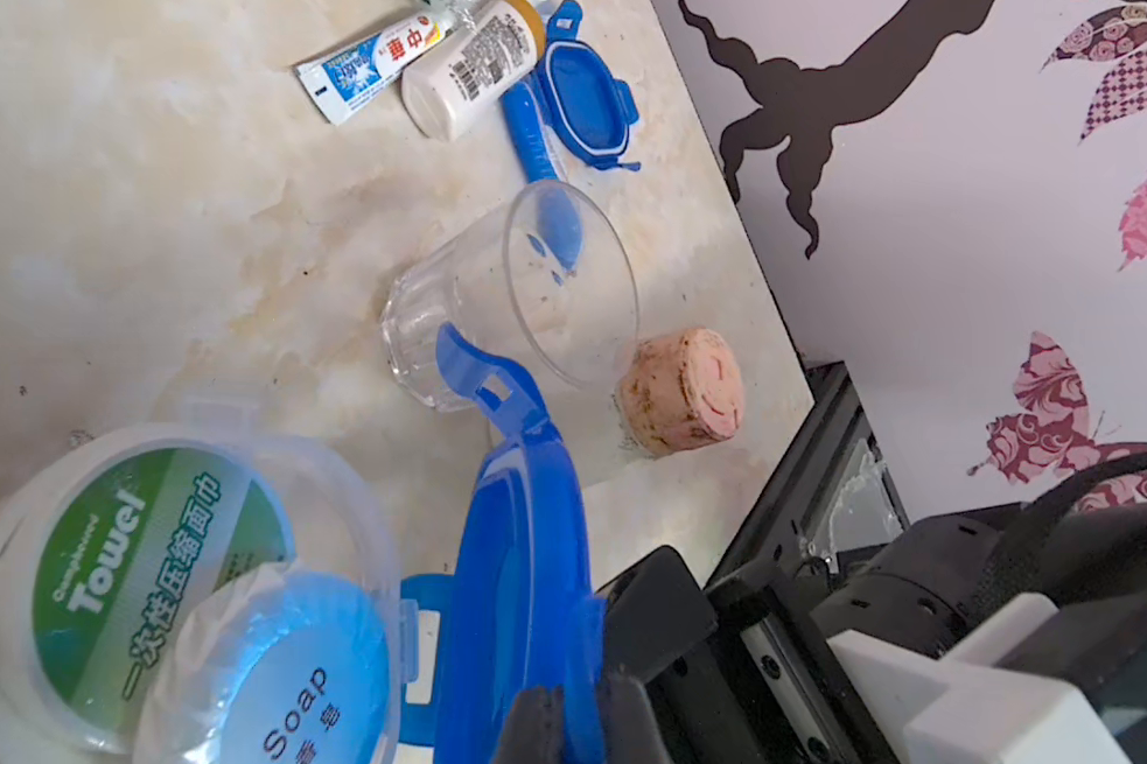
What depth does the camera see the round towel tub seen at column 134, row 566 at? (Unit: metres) roughly 0.123 m
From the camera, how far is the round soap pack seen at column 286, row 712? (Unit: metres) roughly 0.127 m
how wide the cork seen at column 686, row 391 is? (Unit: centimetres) roughly 5.7 cm
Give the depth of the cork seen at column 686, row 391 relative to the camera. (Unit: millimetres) roughly 323 mm
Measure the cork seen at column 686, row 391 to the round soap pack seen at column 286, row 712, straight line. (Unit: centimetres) roughly 21.9 cm
